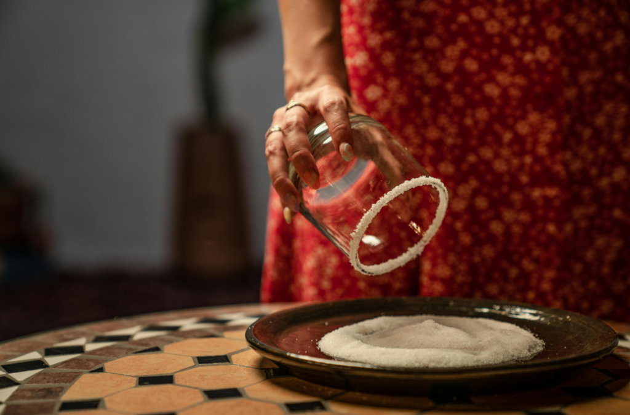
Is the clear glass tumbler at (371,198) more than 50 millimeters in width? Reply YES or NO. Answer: YES
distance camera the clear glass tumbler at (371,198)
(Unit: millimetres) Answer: 541
